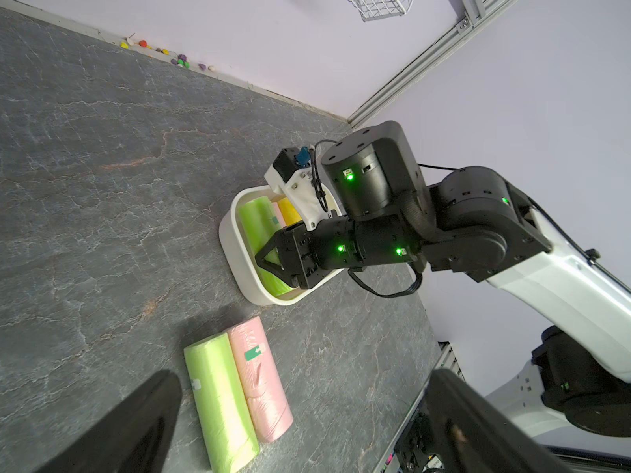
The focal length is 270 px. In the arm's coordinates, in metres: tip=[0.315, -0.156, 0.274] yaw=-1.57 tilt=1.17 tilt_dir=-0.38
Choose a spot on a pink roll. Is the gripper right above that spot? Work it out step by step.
Pink roll: at (267, 406)
Going straight down, the gripper lands at: (124, 401)
Gap right in the image ≈ 0.143 m
Gap up in the image ≈ -0.004 m
Image right, in the arm's axes = (cos(yaw), sin(yaw)) = (cos(-1.57), sin(-1.57)) = (0.001, -1.000)
Image up, in the arm's axes = (-sin(yaw), cos(yaw)) = (1.000, 0.001)
Move = gap right * image right + gap up * image up = 0.143 * (0.001, -1.000) + (-0.004) * (1.000, 0.001) = (-0.004, -0.143) m
Target = tip + move = (0.315, -0.156) + (-0.004, -0.143) = (0.311, -0.299) m
Length of the move = sqrt((-0.004)^2 + (-0.143)^2) = 0.143 m
Lined up (within 0.02 m)? 0.143 >= 0.02, so no
